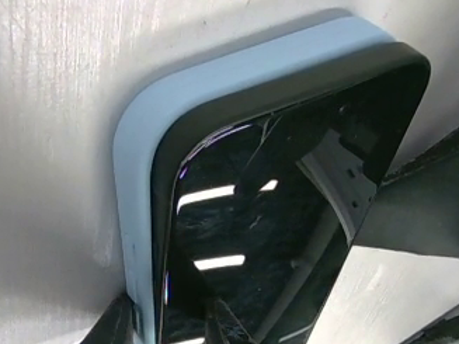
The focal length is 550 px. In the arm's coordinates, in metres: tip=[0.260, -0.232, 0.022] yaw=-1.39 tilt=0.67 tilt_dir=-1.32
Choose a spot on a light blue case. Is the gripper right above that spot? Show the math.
Light blue case: at (136, 190)
Spot straight below the gripper: (170, 310)
Error right in the picture ≈ -0.010 m
Error up in the picture ≈ 0.052 m
Picture right, in the arm's axes = (cos(yaw), sin(yaw)) = (cos(-1.39), sin(-1.39)) = (0.180, -0.984)
Picture up, in the arm's axes = (-sin(yaw), cos(yaw)) = (0.984, 0.180)
Move = error right * picture right + error up * picture up = -0.010 * (0.180, -0.984) + 0.052 * (0.984, 0.180) = (0.049, 0.019) m
Target = tip + move = (0.260, -0.232) + (0.049, 0.019) = (0.309, -0.213) m
Length of the move = sqrt(0.049^2 + 0.019^2) = 0.053 m
Lined up (within 0.02 m)? 0.053 >= 0.02, so no
